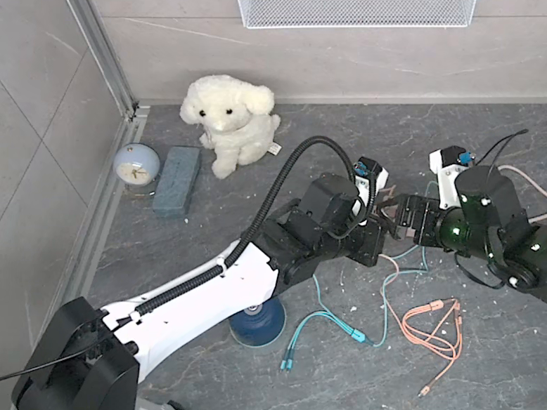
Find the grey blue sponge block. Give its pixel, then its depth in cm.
(180, 170), 106.7 cm
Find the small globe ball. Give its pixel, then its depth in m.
(136, 164), 1.022 m
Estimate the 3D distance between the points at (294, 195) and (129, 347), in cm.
63.5
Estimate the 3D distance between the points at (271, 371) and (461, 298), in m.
0.355
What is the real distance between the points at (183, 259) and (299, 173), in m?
0.292
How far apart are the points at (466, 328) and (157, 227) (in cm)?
61.6
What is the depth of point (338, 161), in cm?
70.6
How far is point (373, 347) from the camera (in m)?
0.867
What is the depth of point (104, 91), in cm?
119.9
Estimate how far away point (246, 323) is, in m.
0.791
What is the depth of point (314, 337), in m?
0.879
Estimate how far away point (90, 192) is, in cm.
113.0
